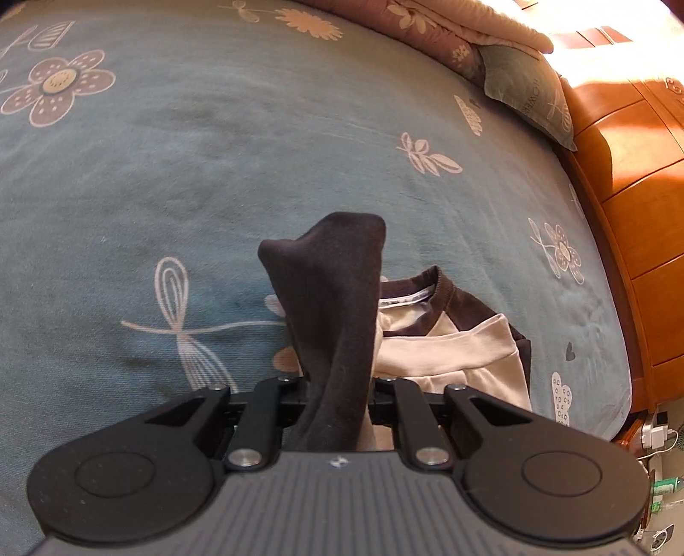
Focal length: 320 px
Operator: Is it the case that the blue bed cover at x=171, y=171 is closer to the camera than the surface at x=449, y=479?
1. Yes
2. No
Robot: 2. No
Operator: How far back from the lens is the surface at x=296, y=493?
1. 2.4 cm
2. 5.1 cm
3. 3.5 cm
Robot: 2. 5.1 cm
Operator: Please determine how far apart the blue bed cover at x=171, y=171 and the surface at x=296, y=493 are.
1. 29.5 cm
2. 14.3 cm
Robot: 1. 29.5 cm
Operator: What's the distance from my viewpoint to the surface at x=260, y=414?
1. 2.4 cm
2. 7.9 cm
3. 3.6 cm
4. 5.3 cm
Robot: 2. 7.9 cm
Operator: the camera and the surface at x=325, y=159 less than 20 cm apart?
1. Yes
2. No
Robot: 2. No
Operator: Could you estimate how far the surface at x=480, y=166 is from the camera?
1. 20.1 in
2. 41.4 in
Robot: 1. 20.1 in
